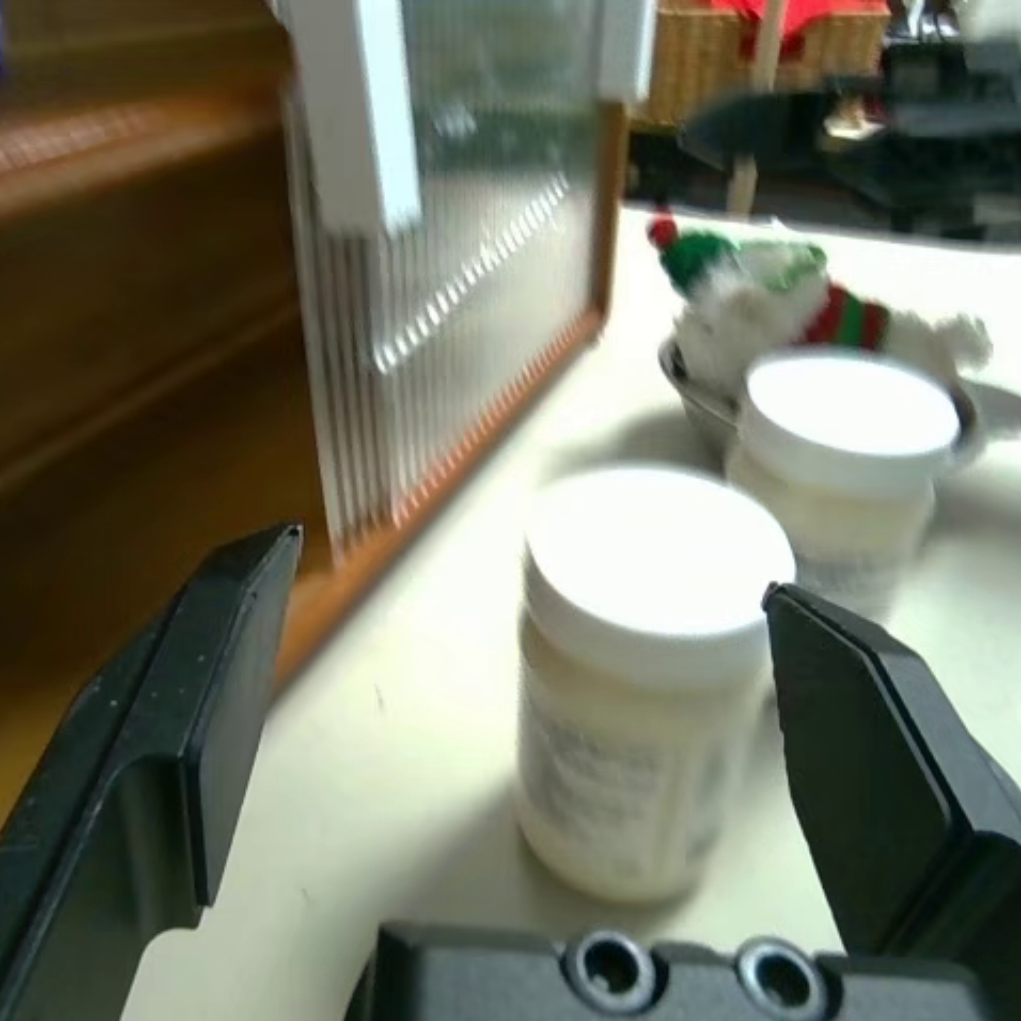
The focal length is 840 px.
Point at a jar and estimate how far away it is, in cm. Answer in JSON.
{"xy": [654, 564], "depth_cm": 16.7}
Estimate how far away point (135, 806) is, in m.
0.068
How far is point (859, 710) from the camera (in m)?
0.086
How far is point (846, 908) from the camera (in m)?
0.084
